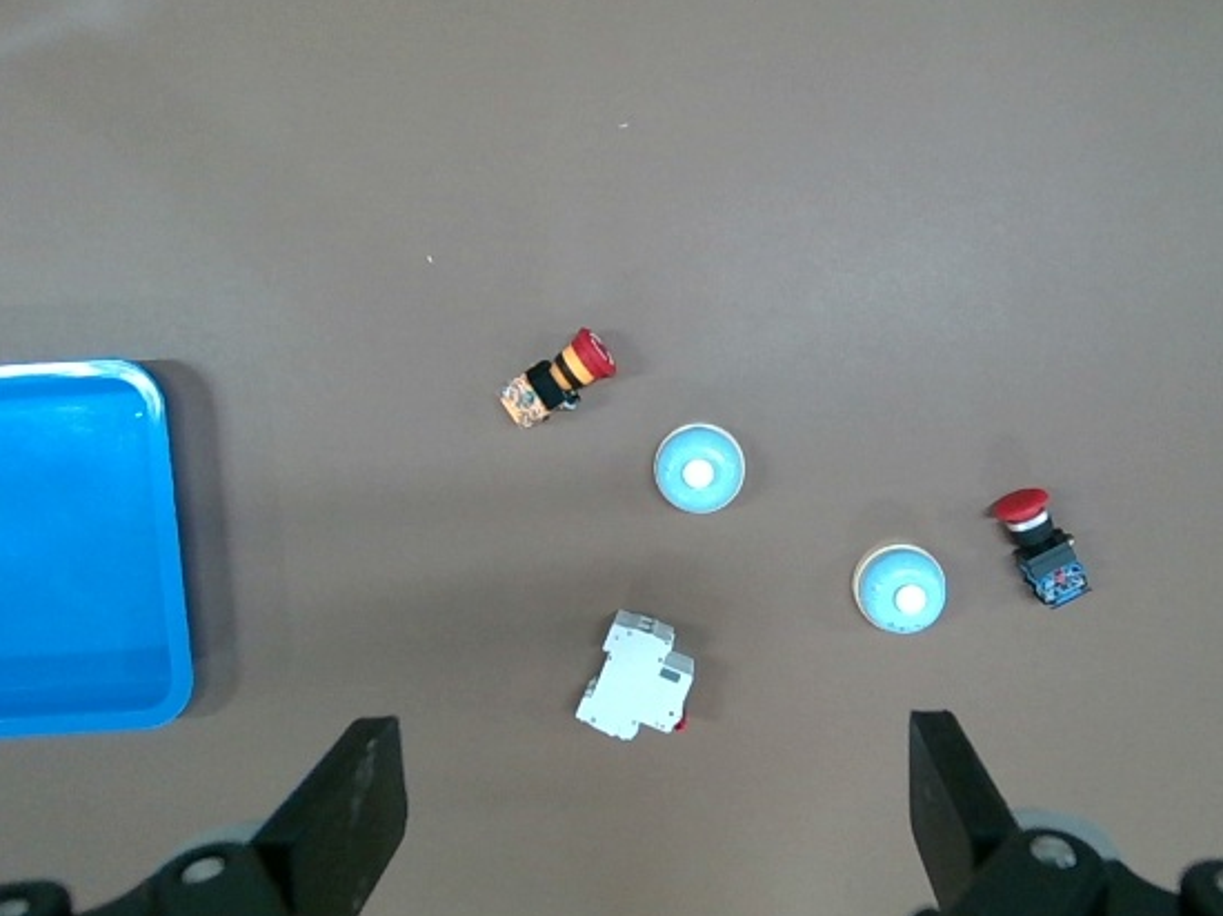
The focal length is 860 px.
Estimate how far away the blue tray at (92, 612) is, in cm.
61.1
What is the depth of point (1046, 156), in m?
0.598
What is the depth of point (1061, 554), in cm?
58.9
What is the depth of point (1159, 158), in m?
0.596
